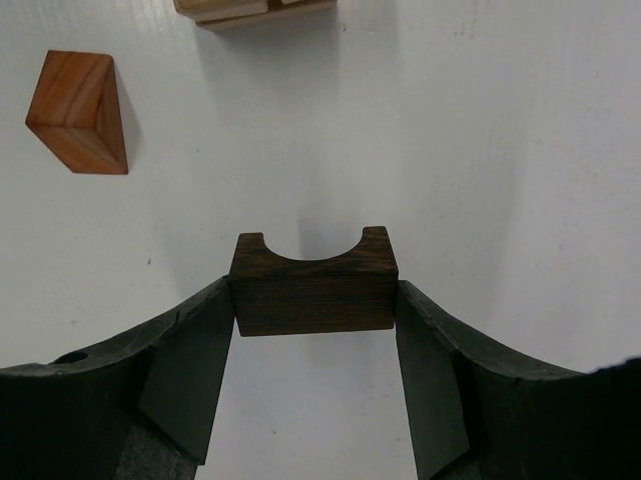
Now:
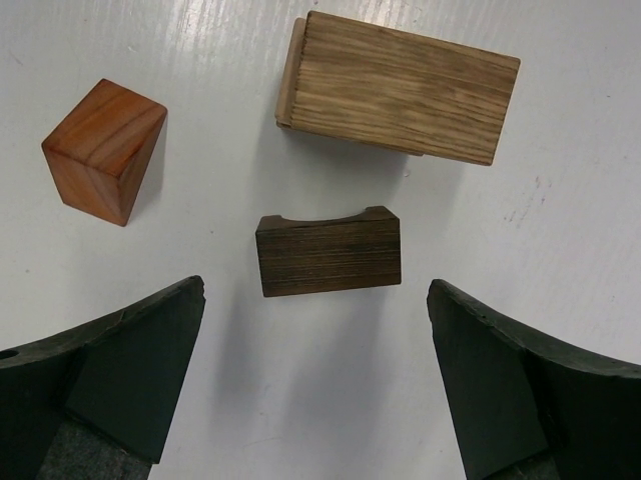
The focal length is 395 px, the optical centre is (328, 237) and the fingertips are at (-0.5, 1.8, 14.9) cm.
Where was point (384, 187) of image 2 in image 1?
[328, 53]
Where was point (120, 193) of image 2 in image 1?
[105, 142]
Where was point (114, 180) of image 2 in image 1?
[93, 131]
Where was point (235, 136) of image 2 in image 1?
[178, 56]
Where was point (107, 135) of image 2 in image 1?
[72, 96]
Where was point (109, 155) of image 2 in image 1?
[80, 112]
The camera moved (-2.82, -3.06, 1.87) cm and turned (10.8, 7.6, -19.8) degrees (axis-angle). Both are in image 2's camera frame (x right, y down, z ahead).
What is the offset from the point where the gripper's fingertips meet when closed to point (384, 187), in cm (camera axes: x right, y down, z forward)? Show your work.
Match in image 1: (328, 53)
Lens distortion: small
With the camera's turn undone = (328, 53) rotated by (-10.8, -7.6, 19.8) degrees = (324, 137)
Disparity in x = 324 - 384 = -60 px
Pixels from centre = 324 - 328 = -4 px
Depth = (focal length * move right - pixels from centre * move ahead) / disparity = (395 * (-2.82) - (-4) * 1.87) / (-60) = (-1113.9 - (-7.48)) / (-60) = -1106.42 / (-60) = 18.4 cm
Right of the camera = (x - centre x) * depth / focal length = (384 - 328) * 18.4 / 395 = 2.6 cm
Down from the camera = (y - centre y) * depth / focal length = (187 - 237) * 18.4 / 395 = -2.3 cm
From the fingertips = (right, down, depth) - fingertips = (2.6, -2.3, 18.4) - (-0.5, 1.8, 14.9) = (3.1, -4.1, 3.5) cm
Between the fingers? no
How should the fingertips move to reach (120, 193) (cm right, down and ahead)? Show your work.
Match in image 1: (105, 142)
Lens distortion: small
With the camera's turn undone = (105, 142) rotated by (-10.8, -7.6, 19.8) degrees = (79, 132)
Disparity in y = 132 - 193 = -61 px
Pixels from centre = 132 - 237 = -105 px
Depth = (focal length * move down - pixels from centre * move ahead) / disparity = (395 * (-3.06) - (-105) * 1.87) / (-61) = (-1208.7 - (-196.35)) / (-61) = -1012.35 / (-61) = 16.6 cm
Right of the camera = (x - centre x) * depth / focal length = (120 - 328) * 16.6 / 395 = -8.7 cm
Down from the camera = (y - centre y) * depth / focal length = (193 - 237) * 16.6 / 395 = -1.8 cm
From the fingertips = (right, down, depth) - fingertips = (-8.7, -1.8, 16.6) - (-0.5, 1.8, 14.9) = (-8.2, -3.6, 1.7) cm
Between the fingers? no
